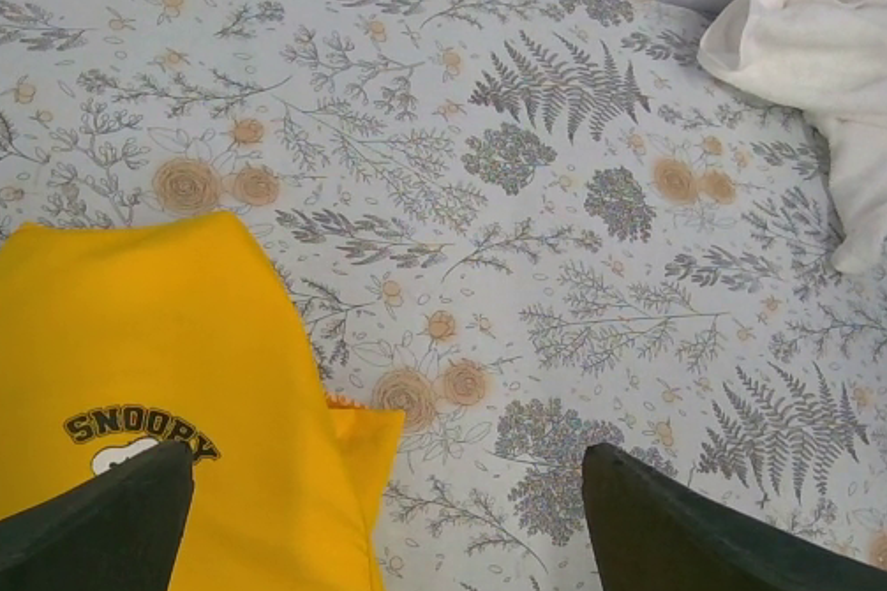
Input: Moving forward 5.4cm along where it's aimed, does the hand stay short of the yellow cloth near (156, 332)?
Output: Yes
